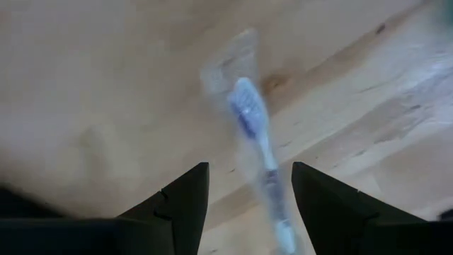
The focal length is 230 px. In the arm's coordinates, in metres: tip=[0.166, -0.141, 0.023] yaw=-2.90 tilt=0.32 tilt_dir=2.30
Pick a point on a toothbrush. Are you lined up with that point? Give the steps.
Toothbrush: pixel (258, 141)
Spot straight below the gripper: (237, 131)
Error right in the image ≈ 0.013 m
Error up in the image ≈ -0.008 m
Image right, in the arm's axes = (cos(yaw), sin(yaw)) = (cos(-2.90), sin(-2.90)) = (-0.971, -0.239)
Image up, in the arm's axes = (-sin(yaw), cos(yaw)) = (0.239, -0.971)
Move = error right × image right + error up × image up = 0.013 × (-0.971, -0.239) + (-0.008) × (0.239, -0.971) = (-0.015, 0.005) m
New position = tip + move = (0.166, -0.141) + (-0.015, 0.005) = (0.151, -0.136) m
Length of the move = √((-0.015)² + 0.005²) = 0.016 m
Lined up (within 0.02 m)? 0.016 < 0.02, so yes
